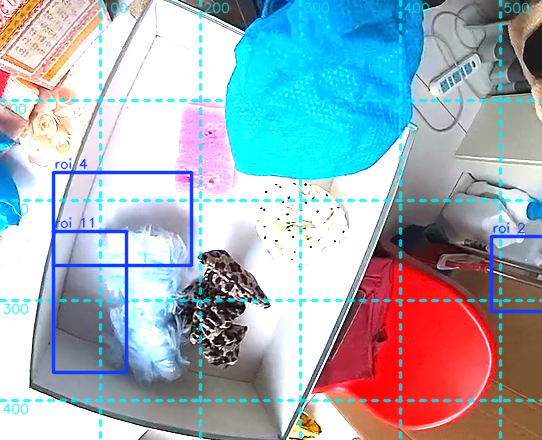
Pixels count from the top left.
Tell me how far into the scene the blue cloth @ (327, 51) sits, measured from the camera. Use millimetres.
73
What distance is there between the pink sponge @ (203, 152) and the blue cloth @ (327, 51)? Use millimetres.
226
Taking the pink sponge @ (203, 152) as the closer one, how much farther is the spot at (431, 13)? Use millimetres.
658
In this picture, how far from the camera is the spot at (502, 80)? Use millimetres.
1010
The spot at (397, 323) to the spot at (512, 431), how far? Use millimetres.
364
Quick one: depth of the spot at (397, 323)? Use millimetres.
683
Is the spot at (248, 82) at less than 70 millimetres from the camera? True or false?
False
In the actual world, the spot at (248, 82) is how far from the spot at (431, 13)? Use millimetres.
1145
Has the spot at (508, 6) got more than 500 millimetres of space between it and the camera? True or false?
True
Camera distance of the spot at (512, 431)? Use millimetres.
578
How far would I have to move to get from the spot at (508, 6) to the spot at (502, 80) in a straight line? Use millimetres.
332
